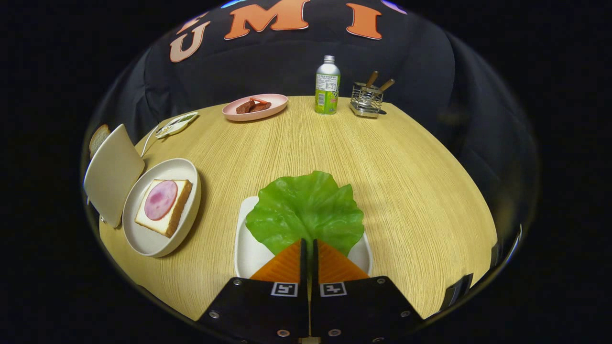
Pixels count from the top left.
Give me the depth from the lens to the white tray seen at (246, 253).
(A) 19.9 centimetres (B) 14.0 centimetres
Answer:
B
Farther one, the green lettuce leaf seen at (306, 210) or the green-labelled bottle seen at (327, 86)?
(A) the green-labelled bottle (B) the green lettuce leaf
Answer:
A
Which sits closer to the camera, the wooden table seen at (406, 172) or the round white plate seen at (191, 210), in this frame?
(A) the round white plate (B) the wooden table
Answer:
A
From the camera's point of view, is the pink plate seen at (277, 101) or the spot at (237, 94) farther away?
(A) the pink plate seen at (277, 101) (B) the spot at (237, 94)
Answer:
B
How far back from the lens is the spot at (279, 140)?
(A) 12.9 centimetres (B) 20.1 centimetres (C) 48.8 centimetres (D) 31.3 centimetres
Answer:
D
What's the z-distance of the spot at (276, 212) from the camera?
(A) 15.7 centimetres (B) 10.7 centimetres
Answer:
A
